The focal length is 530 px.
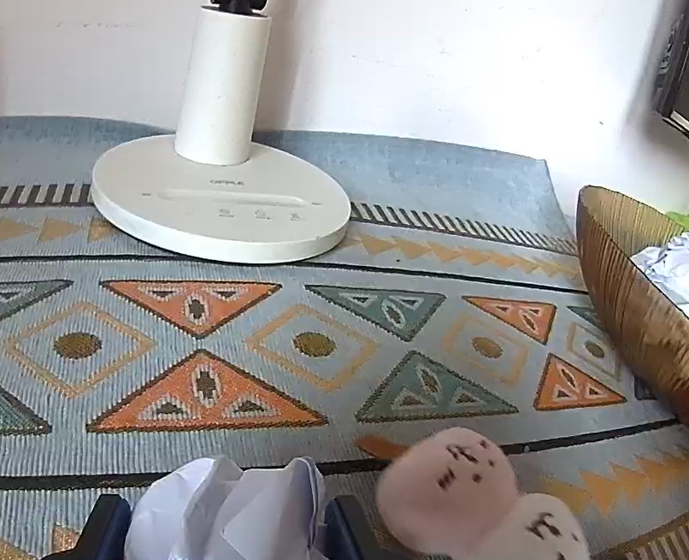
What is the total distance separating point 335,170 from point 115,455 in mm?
298

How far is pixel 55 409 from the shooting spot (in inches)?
6.01

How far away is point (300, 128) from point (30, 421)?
0.322 meters

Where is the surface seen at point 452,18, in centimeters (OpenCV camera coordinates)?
(10.0, -21.9, 39.7)

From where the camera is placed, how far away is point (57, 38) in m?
0.302

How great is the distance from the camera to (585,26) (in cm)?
43.5

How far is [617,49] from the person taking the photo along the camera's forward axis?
458 mm

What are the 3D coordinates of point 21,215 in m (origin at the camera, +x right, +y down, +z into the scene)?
(-0.170, -0.041, 0.244)

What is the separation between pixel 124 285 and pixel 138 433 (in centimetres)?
8.5

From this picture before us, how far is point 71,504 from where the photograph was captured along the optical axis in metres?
0.126

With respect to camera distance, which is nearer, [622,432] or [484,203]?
[622,432]

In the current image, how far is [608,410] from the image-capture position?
0.853 feet

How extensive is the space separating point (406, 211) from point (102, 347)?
0.840ft

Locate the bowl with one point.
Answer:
[681, 359]

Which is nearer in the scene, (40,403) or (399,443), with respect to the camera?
(40,403)

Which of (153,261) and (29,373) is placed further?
(153,261)

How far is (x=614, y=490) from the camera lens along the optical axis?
0.682 ft

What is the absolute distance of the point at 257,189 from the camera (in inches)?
11.90
